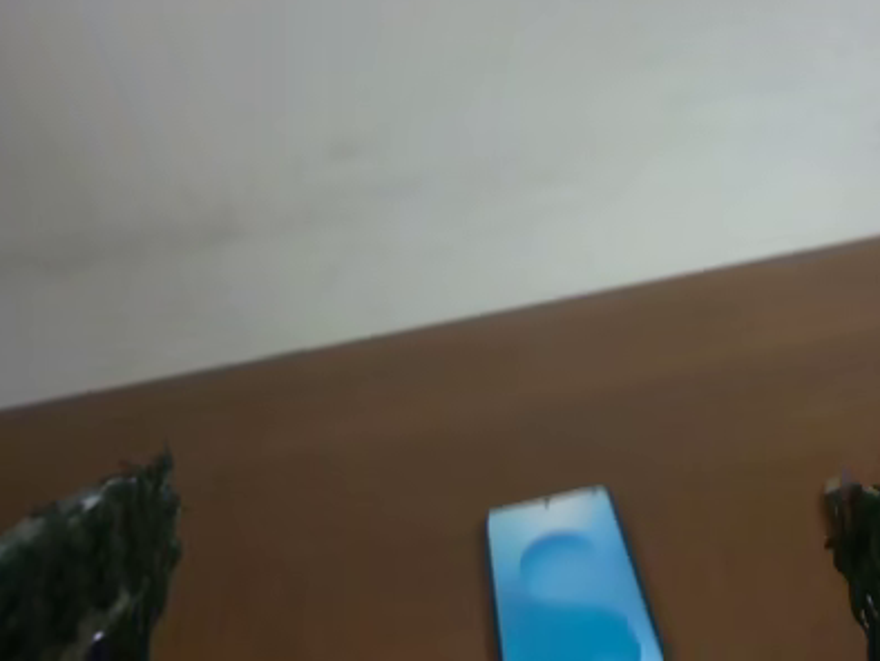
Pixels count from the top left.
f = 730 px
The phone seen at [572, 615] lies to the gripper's right.
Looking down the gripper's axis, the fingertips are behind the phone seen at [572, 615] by 17.8 cm.
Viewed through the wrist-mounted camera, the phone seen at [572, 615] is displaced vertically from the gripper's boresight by 24.9 cm down.
